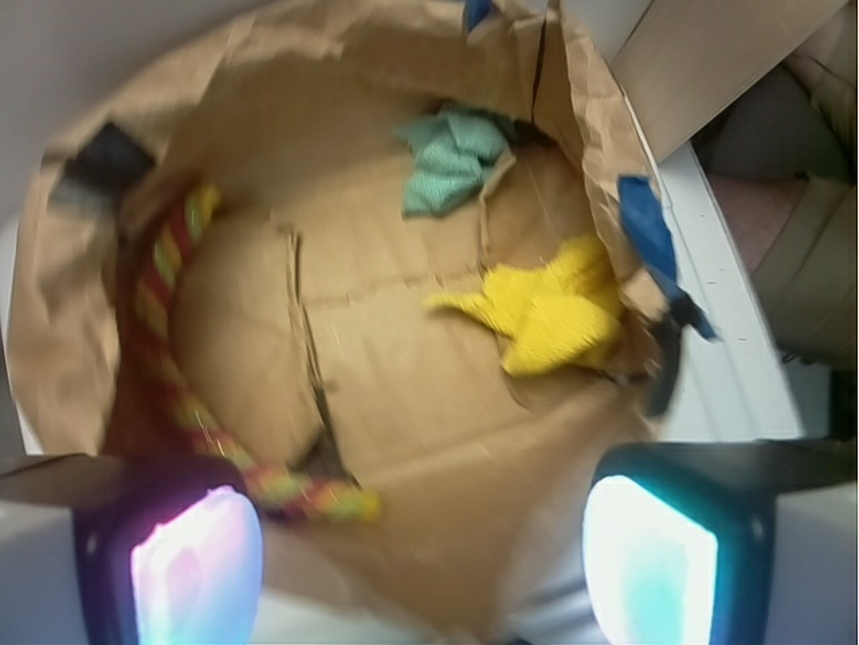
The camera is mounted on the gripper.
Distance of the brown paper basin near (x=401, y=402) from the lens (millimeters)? 240 mm
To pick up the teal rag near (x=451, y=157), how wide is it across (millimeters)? 48 mm
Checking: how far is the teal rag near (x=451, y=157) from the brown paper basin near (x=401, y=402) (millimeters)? 134 mm
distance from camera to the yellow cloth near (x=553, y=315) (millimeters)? 198 mm
